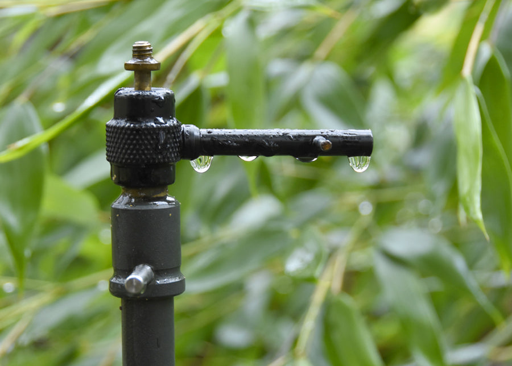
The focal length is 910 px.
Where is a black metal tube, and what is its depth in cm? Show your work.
Location: (275, 142)
Opposite edges: (183, 142), (372, 142)
Size in the image = 372 - 183 = 189 px
True size ≈ 6.1 cm
Depth = focal length · true size / size in the image = 910 · 6.1 / 189 = 29.4 cm
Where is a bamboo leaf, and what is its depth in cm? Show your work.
Location: (245, 80)
Opposite edges: (240, 12), (255, 193)
Size in the image = √((255 - 240)² + (193 - 12)²) = 182 px
True size ≈ 8.5 cm
Depth = focal length · true size / size in the image = 910 · 8.5 / 182 = 42.5 cm
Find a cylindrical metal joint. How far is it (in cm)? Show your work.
Location: (146, 246)
Opposite edges: (136, 190), (148, 297)
Size in the image = √((148 - 136)² + (297 - 190)²) = 108 px
True size ≈ 3.5 cm
Depth = focal length · true size / size in the image = 910 · 3.5 / 108 = 29.5 cm
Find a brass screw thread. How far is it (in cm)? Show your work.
Location: (142, 65)
Opposite edges: (141, 41), (143, 90)
Size in the image = √((143 - 141)² + (90 - 41)²) = 49 px
True size ≈ 1.6 cm
Depth = focal length · true size / size in the image = 910 · 1.6 / 49 = 29.7 cm
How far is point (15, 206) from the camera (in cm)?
41.2
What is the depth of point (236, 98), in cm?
41.9
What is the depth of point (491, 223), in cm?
39.4
